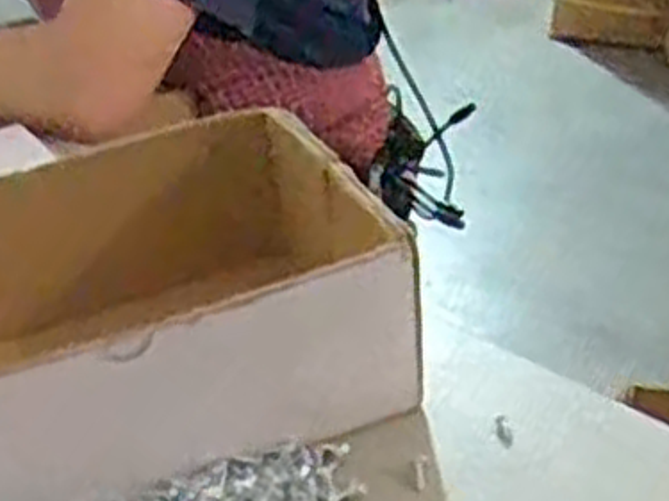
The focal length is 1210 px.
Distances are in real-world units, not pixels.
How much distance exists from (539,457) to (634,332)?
168.9 cm

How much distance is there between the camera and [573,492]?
49.0cm

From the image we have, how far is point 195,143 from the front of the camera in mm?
613

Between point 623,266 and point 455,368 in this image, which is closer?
point 455,368

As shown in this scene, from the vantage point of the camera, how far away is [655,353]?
2128 mm

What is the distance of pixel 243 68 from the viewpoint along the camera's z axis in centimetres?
105.6

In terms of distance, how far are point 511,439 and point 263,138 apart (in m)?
0.208

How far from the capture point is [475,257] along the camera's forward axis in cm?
214.4

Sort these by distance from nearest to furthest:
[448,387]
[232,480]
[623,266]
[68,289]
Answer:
[232,480], [448,387], [68,289], [623,266]

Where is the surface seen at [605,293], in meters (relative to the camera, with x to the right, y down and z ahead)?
(0.485, 0.077, 2.166)

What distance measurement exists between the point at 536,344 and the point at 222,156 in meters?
1.635

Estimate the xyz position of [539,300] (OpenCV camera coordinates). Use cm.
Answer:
(37.2, 9.1, 219.2)

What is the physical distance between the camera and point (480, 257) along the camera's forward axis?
2150 mm

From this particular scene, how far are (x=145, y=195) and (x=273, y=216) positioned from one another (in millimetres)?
74

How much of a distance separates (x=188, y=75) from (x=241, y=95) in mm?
52

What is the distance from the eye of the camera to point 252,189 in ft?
2.083

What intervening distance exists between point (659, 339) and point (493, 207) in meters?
0.371

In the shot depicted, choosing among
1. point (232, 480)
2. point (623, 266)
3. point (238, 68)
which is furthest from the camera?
point (623, 266)

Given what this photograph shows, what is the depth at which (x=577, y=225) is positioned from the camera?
2.200 meters

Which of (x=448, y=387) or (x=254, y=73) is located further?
(x=254, y=73)

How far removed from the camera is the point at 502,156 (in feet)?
7.095

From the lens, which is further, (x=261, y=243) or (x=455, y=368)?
(x=261, y=243)

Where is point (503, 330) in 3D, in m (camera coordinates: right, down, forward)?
(0.304, 0.144, 2.166)
